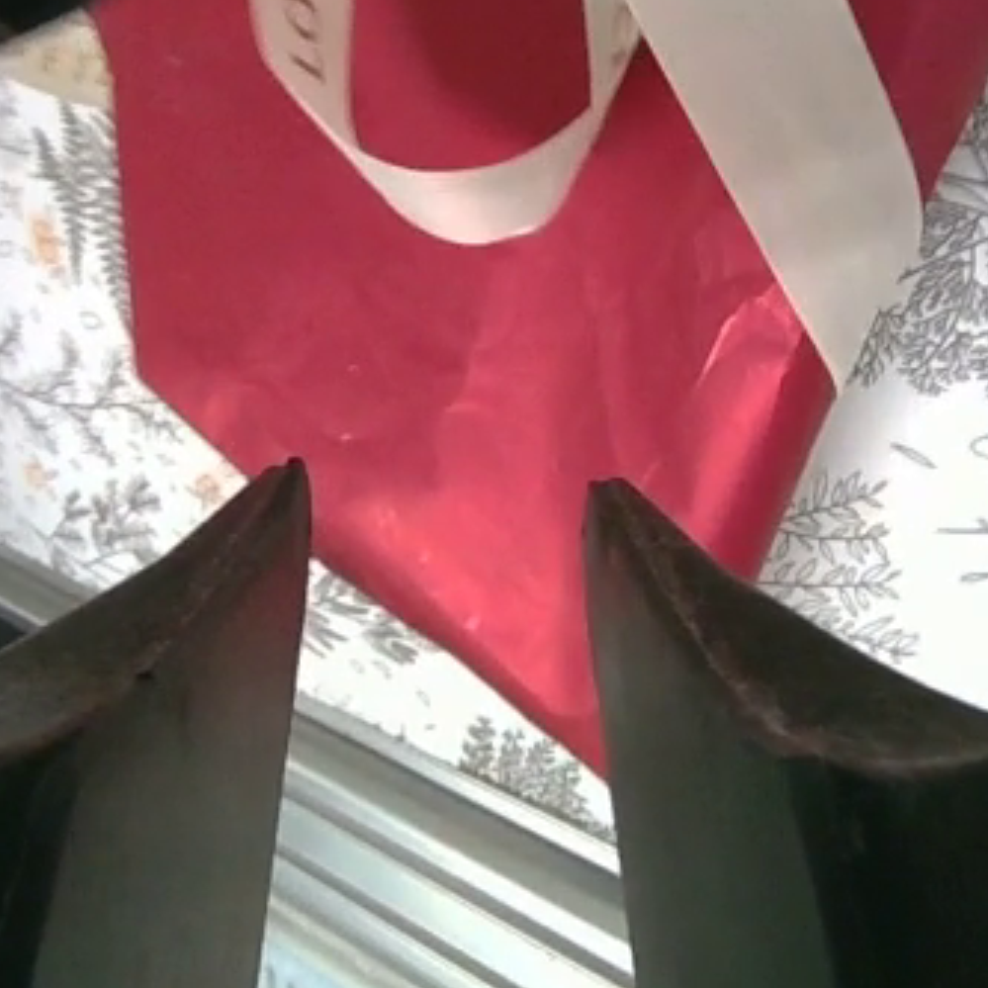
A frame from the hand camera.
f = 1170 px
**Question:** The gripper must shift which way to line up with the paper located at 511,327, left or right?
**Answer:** Right

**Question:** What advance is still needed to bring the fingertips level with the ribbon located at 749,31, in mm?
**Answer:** 48 mm

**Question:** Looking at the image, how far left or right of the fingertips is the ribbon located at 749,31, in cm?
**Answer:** 4.0 cm right

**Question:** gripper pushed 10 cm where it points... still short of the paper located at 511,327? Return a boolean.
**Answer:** False

